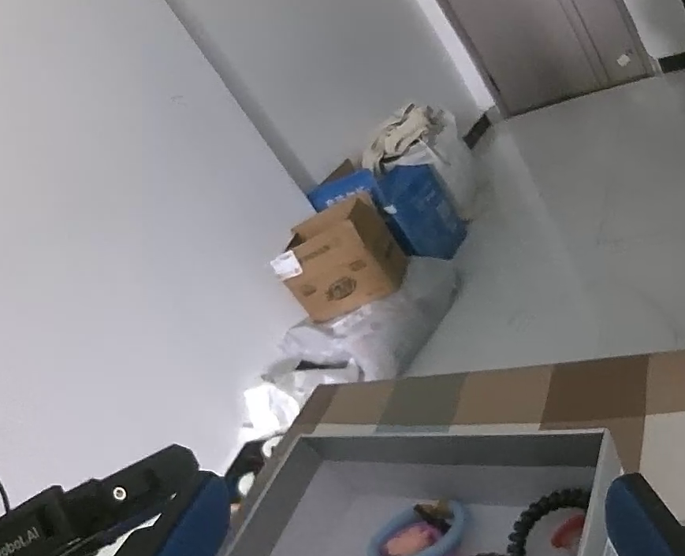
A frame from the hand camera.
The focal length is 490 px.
Question: How distant is the surface at (233, 379) from the surface at (590, 301)?
Answer: Approx. 863 millimetres

Question: depth of the surface at (422, 211)
Answer: Approx. 1379 millimetres

Question: Say the depth of the surface at (682, 222).
Answer: Approx. 937 millimetres

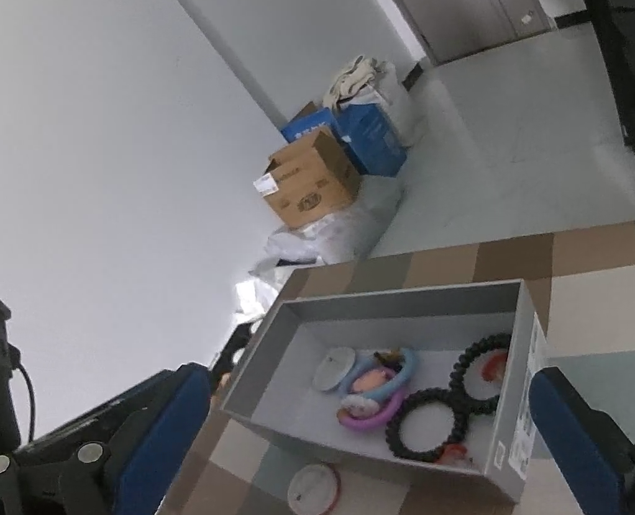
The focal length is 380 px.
Question: How distant is the surface at (324, 101) from the surface at (558, 114)?
Answer: Approx. 902 millimetres

Question: depth of the surface at (324, 101)
Answer: Approx. 1463 millimetres

Question: Say the depth of the surface at (429, 333).
Answer: Approx. 232 millimetres

